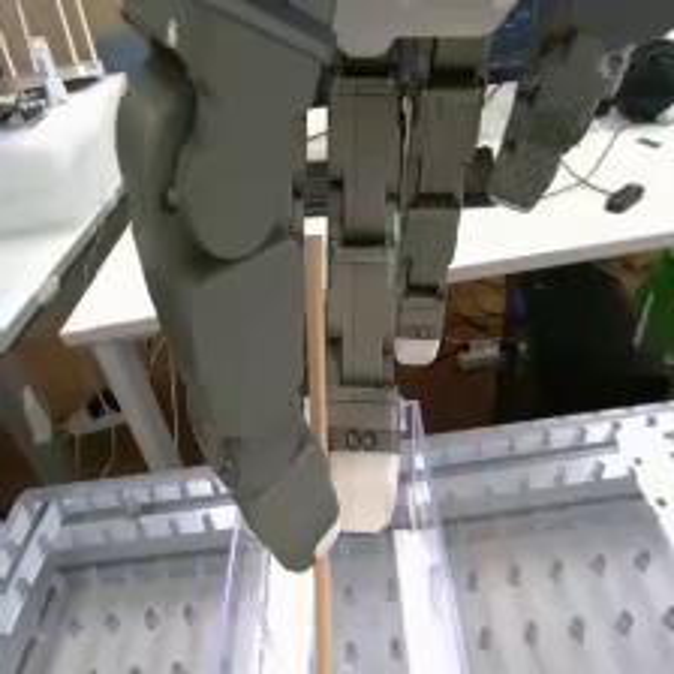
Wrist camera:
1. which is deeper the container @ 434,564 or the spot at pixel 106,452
spot at pixel 106,452
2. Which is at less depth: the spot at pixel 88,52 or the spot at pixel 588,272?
spot at pixel 588,272
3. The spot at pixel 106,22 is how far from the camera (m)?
2.23
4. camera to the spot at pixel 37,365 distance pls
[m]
1.70
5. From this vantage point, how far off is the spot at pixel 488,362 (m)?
1.44
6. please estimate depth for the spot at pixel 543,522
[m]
0.26
